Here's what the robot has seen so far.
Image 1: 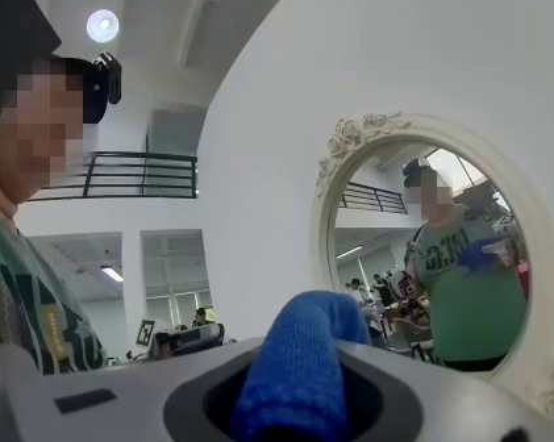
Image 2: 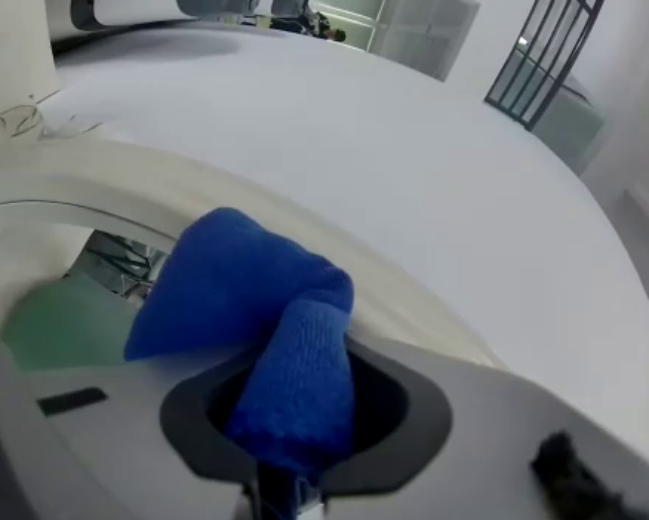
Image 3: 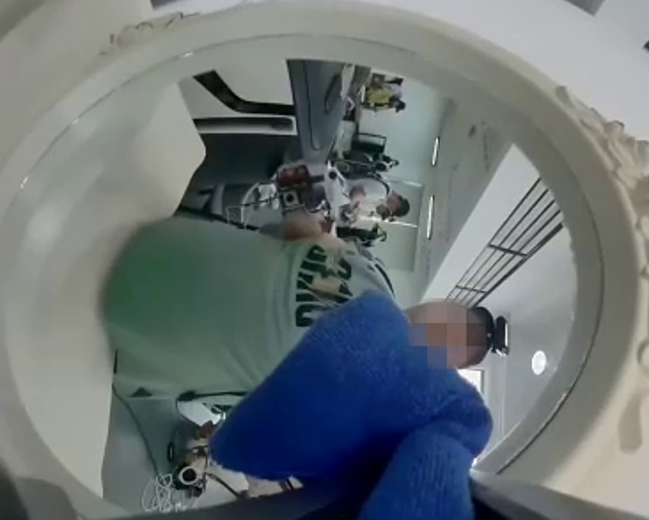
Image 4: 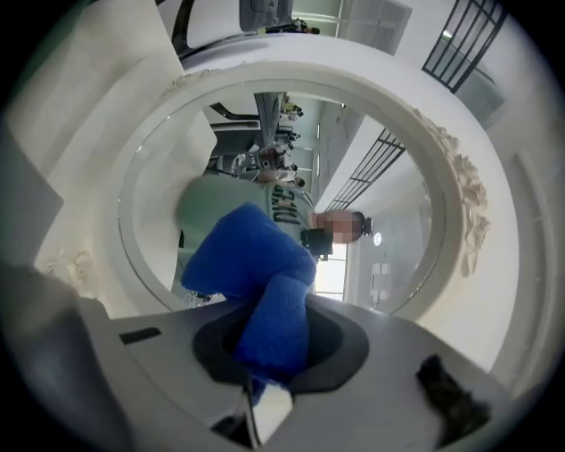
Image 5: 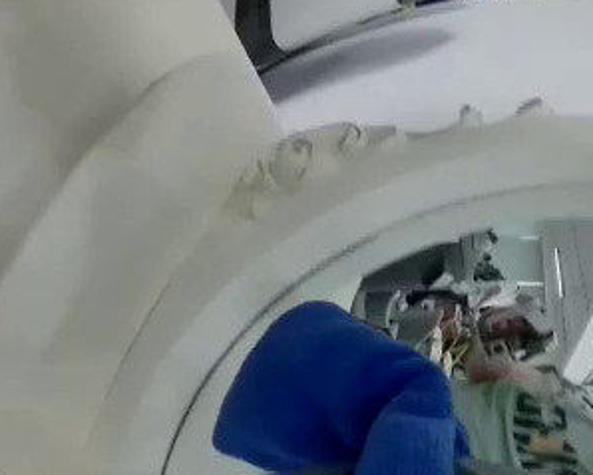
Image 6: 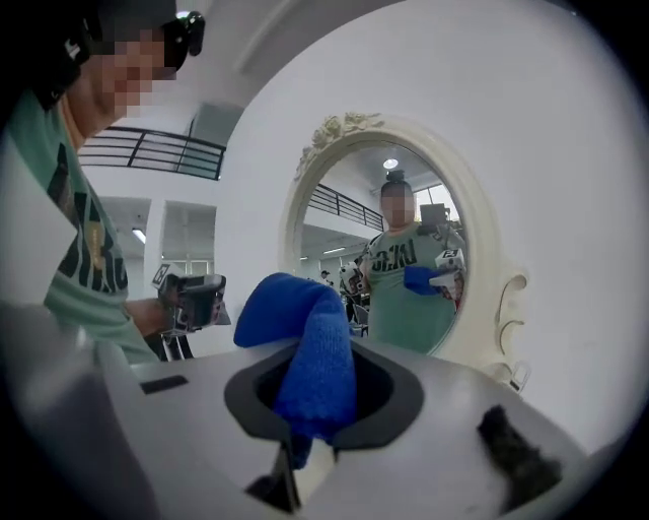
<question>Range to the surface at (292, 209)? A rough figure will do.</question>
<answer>0.5 meters</answer>
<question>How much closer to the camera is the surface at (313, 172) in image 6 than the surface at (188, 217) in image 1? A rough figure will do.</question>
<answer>2.2 meters</answer>
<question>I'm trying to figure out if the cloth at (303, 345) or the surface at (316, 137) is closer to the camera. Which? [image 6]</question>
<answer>the cloth at (303, 345)</answer>
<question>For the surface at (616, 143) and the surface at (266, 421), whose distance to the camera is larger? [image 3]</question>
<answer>the surface at (616, 143)</answer>
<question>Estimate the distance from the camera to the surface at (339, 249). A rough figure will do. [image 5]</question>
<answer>0.2 meters</answer>
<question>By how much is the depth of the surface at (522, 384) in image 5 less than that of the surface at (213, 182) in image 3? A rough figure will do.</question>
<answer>0.8 meters</answer>
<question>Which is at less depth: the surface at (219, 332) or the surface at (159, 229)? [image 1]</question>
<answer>the surface at (219, 332)</answer>
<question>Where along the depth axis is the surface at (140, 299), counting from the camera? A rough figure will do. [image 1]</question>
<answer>1.9 meters</answer>
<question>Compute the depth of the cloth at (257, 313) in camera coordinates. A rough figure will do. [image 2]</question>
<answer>0.1 meters</answer>
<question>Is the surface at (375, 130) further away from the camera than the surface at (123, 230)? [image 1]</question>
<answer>no</answer>
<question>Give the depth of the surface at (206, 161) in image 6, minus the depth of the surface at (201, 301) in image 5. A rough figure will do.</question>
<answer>1.8 meters</answer>
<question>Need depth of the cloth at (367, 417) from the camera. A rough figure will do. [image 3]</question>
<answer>0.1 meters</answer>
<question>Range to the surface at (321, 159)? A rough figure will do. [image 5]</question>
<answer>0.3 meters</answer>
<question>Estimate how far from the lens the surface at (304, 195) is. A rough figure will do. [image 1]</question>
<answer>0.7 meters</answer>
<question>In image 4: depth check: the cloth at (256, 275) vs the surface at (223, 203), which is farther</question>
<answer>the surface at (223, 203)</answer>
